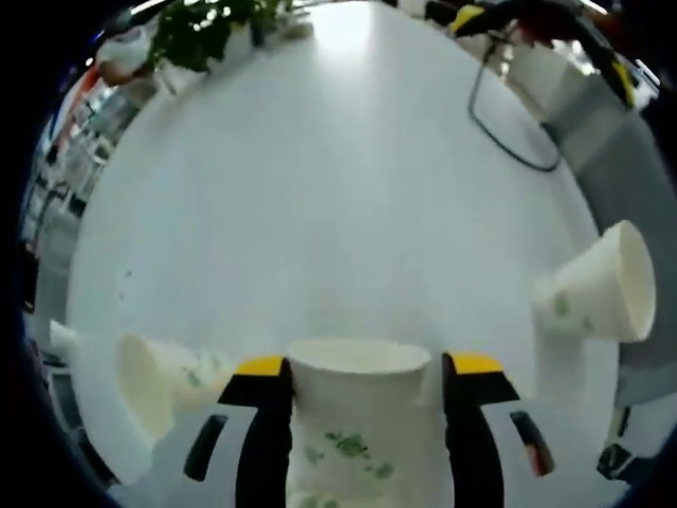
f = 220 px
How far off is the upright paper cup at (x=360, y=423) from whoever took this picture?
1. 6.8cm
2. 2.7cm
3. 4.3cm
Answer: 1.
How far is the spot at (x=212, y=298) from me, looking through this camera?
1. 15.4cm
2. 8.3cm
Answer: 1.
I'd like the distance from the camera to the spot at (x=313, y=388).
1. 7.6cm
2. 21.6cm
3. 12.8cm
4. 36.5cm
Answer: 1.
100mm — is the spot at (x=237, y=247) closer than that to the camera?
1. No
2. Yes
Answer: 1.
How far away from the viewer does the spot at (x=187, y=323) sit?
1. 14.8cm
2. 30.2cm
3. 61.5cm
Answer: 1.
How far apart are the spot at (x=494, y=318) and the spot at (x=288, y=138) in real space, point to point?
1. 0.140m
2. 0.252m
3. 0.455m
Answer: 2.
